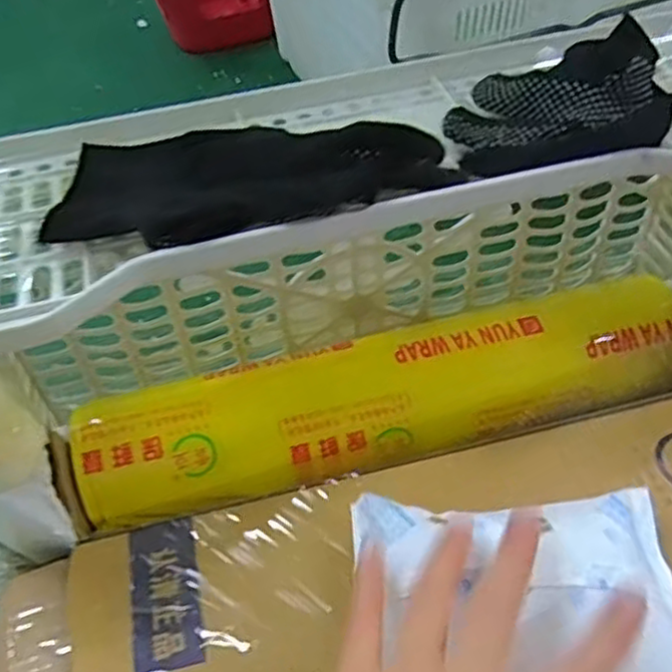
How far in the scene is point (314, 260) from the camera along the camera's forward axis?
0.499 metres

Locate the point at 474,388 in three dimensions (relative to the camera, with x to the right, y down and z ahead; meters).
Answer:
(0.093, 0.035, 0.477)

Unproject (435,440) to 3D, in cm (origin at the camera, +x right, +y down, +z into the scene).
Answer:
(6.7, 7.0, 47.6)

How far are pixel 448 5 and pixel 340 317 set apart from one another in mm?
442

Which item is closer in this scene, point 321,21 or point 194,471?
point 194,471

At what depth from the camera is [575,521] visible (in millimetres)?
342

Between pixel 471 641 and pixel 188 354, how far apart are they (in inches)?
12.37

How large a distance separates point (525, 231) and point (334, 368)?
0.187 metres

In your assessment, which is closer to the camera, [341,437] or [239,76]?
[341,437]

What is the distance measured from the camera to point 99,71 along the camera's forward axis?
1.510 m

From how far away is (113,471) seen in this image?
44.2cm

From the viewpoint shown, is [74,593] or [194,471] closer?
[74,593]

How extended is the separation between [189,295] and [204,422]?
0.092 meters

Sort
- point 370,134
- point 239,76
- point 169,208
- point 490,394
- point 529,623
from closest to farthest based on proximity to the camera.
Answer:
point 529,623 → point 169,208 → point 370,134 → point 490,394 → point 239,76

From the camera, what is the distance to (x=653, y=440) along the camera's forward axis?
0.423 metres

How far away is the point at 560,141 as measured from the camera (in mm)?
358

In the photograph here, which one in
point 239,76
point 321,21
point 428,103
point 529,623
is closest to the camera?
point 529,623

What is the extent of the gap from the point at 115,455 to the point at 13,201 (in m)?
0.163

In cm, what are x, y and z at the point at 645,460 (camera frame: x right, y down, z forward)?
(17.9, 7.2, 41.1)

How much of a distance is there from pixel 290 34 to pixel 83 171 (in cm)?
103.0

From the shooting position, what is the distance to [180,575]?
1.259ft

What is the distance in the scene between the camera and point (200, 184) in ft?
1.160

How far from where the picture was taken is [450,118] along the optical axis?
1.274 feet
